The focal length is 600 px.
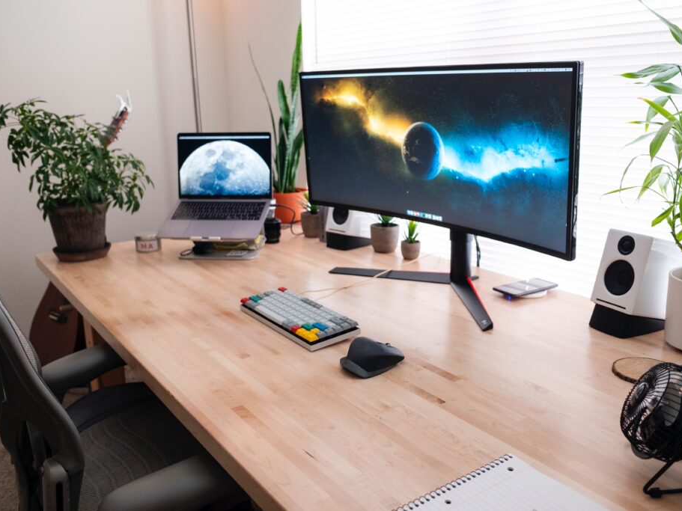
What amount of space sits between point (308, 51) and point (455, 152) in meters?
1.36

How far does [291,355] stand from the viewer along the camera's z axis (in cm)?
120

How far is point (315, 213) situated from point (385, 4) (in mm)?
789

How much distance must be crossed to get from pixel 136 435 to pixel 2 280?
170cm

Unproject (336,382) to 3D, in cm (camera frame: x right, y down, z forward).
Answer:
(-1, 23, 107)

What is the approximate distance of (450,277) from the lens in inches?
63.4

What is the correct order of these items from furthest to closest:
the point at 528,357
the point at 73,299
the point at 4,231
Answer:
the point at 4,231 > the point at 73,299 > the point at 528,357

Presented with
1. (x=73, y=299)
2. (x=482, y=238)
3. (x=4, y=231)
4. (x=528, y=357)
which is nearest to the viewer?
(x=528, y=357)

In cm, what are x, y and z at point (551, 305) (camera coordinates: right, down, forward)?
(50, 12, 145)

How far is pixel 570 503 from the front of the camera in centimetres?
73

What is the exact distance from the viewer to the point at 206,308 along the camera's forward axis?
148 centimetres

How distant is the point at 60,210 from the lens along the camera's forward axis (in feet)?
6.22

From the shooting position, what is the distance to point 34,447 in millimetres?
1041

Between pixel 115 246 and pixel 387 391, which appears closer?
pixel 387 391

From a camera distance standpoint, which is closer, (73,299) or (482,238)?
(73,299)

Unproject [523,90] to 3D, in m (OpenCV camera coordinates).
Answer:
(0.37, -0.33, 1.22)

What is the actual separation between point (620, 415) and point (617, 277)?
42cm

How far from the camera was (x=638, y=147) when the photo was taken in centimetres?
147

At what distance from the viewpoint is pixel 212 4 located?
2950 mm

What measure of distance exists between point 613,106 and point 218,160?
126cm

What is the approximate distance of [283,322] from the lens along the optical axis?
1.30m

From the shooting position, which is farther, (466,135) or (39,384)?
(466,135)

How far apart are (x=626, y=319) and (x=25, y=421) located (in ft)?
3.72
